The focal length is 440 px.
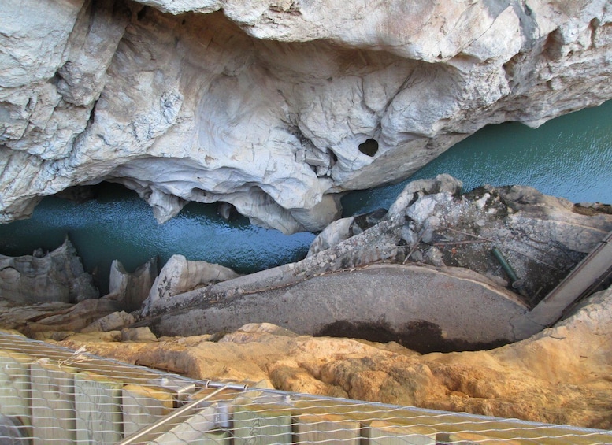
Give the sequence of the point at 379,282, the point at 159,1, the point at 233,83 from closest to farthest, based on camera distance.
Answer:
the point at 159,1 → the point at 379,282 → the point at 233,83

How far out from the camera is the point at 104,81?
3.66m

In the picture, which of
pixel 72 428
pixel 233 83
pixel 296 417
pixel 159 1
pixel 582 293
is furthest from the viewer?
pixel 233 83

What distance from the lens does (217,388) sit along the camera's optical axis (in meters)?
1.92

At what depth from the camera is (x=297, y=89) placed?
16.3 ft

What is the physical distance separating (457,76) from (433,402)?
10.3 feet

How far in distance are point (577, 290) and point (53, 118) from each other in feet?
14.6

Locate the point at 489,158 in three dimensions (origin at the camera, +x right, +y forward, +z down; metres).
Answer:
(2.53, 6.01, -0.88)

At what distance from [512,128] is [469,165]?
0.73 meters

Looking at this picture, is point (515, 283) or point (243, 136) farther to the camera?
point (243, 136)

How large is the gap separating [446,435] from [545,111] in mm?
4746

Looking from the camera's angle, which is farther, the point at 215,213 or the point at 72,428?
the point at 215,213

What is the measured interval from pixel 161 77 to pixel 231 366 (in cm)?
268

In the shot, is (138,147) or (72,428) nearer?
(72,428)

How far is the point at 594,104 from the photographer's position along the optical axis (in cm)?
535

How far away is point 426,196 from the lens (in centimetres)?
440

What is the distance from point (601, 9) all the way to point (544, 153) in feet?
7.68

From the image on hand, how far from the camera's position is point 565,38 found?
3955 millimetres

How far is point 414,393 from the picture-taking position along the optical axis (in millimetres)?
2387

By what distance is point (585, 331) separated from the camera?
2863 mm

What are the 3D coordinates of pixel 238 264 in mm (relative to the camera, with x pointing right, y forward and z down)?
(-1085, 6969, 669)

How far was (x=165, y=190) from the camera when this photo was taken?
5844mm

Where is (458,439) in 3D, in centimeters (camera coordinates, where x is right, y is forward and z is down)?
(55, 156, 78)
